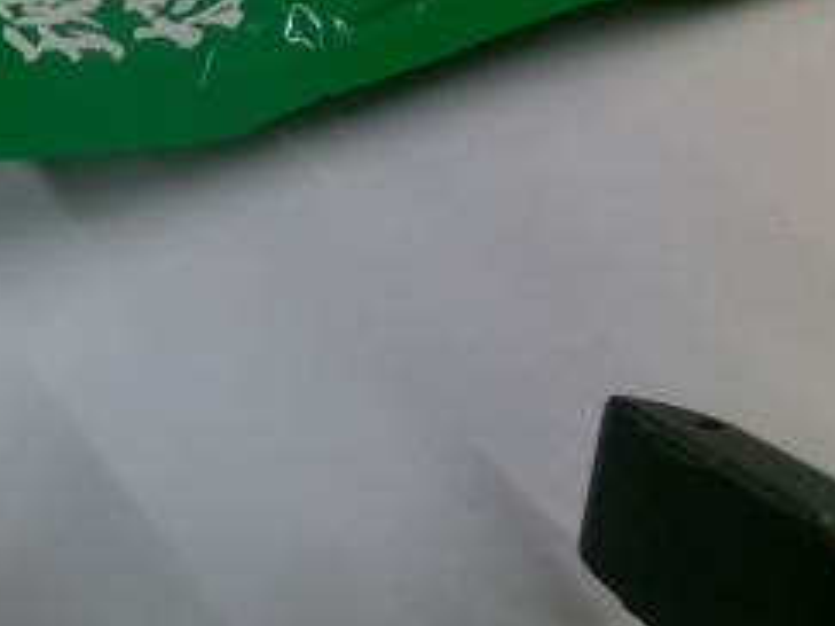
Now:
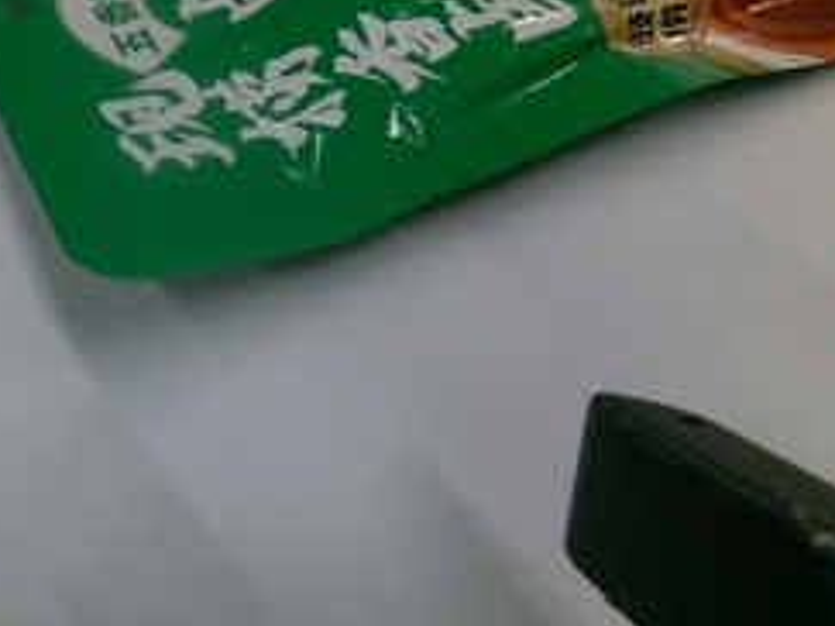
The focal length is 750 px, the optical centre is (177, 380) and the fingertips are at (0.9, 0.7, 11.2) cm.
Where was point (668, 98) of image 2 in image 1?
[571, 8]
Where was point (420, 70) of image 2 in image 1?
out of view
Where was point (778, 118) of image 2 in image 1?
[700, 39]
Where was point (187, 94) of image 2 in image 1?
out of view
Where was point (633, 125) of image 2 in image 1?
[538, 36]
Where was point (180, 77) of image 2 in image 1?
out of view
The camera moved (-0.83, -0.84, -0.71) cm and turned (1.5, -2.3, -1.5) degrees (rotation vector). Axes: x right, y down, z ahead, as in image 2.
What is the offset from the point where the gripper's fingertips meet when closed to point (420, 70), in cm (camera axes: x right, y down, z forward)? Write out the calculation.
Match in image 1: out of view, so can't triangulate
Depth by eye ≈ 15.3 cm
Right of the camera = (x - centre x) · depth / focal length = (420 - 177) · 15.3 / 750 = 5.0 cm
Down from the camera = (y - centre y) · depth / focal length = (70 - 380) · 15.3 / 750 = -6.3 cm
Offset = (right, down, depth) - fingertips = (5.0, -6.3, 15.3) - (0.9, 0.7, 11.2) = (4.1, -7.0, 4.1) cm
Between the fingers? no
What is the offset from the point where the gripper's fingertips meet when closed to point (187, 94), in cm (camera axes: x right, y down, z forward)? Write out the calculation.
Match in image 1: out of view, so can't triangulate
Depth by eye ≈ 15.4 cm
Right of the camera = (x - centre x) · depth / focal length = (187 - 177) · 15.4 / 750 = 0.2 cm
Down from the camera = (y - centre y) · depth / focal length = (94 - 380) · 15.4 / 750 = -5.9 cm
Offset = (right, down, depth) - fingertips = (0.2, -5.9, 15.4) - (0.9, 0.7, 11.2) = (-0.7, -6.6, 4.2) cm
Between the fingers? no
